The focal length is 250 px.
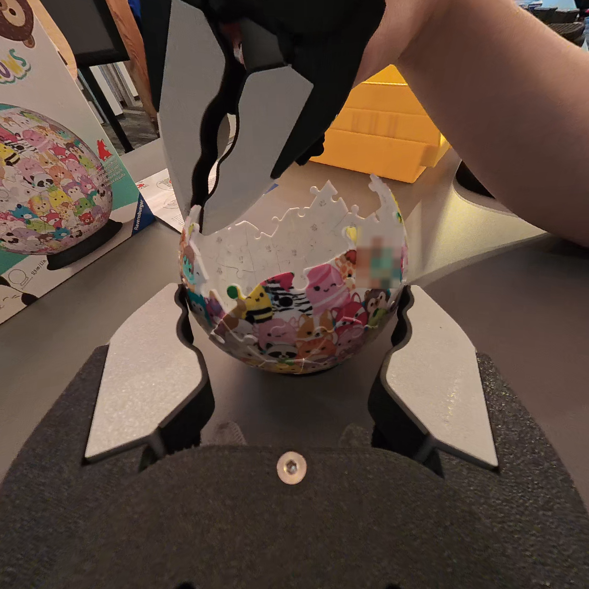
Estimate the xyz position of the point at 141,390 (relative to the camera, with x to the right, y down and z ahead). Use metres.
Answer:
(-0.042, 0.026, 0.068)

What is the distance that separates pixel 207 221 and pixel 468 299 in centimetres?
20.7

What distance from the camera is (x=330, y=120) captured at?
109mm

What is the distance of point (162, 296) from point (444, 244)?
0.832 ft

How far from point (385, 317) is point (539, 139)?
16.7cm

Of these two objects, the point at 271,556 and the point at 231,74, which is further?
the point at 231,74

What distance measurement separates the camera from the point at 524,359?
0.168 metres

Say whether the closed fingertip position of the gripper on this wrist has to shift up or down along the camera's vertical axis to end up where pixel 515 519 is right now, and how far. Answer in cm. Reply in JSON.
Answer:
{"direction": "down", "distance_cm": 5.1}

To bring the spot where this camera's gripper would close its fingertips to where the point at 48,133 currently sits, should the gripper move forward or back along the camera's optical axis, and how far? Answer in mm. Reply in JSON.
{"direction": "forward", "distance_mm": 67}

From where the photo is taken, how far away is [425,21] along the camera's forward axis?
0.145 m

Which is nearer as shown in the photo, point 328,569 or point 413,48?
point 328,569

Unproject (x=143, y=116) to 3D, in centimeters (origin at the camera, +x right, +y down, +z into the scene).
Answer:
(-199.6, -235.3, 326.5)

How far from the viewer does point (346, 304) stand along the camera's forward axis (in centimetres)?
9.3

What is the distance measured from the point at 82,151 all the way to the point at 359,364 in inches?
12.32

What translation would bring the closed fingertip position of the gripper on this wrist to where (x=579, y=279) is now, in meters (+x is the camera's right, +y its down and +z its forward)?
(0.237, -0.004, 0.061)

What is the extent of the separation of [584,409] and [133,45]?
329.2 cm

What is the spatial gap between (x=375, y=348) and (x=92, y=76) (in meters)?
1.025

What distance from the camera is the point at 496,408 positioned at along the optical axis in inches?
2.57

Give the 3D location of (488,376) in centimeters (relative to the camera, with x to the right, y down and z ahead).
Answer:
(5.8, 2.4, 7.4)

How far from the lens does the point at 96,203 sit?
0.257 meters

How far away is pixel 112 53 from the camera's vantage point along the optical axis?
654mm

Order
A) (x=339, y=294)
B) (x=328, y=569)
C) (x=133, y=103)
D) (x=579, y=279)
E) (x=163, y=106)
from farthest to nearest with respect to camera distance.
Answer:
(x=133, y=103)
(x=579, y=279)
(x=163, y=106)
(x=339, y=294)
(x=328, y=569)

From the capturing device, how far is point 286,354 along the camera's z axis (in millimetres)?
102

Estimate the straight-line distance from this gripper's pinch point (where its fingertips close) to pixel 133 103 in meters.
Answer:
5.119

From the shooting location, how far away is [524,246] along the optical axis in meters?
0.234

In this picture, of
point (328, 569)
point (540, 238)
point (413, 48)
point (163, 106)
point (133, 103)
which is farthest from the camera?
point (133, 103)

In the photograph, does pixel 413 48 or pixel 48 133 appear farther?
pixel 48 133
